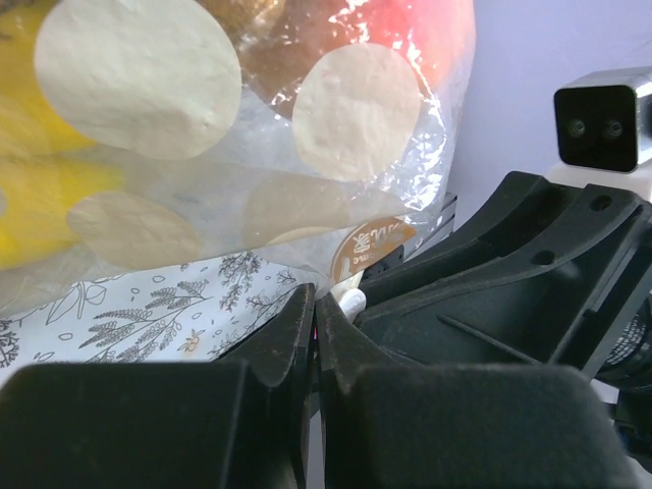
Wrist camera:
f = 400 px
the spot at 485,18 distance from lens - 485 millimeters
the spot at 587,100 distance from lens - 184 millimeters
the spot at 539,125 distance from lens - 498 millimeters
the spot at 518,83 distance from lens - 492 millimeters
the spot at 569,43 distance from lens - 451 millimeters
